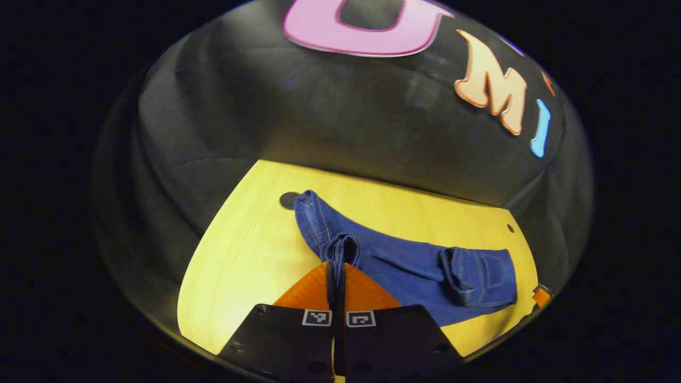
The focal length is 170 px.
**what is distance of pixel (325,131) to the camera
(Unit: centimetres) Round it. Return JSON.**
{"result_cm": 35}

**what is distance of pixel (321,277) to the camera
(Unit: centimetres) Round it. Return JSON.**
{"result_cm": 11}

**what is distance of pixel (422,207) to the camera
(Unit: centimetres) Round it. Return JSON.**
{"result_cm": 45}

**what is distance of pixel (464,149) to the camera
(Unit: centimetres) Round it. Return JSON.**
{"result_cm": 36}

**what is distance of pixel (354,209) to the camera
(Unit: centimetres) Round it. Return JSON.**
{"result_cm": 39}

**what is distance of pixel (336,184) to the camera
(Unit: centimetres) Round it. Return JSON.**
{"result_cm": 44}

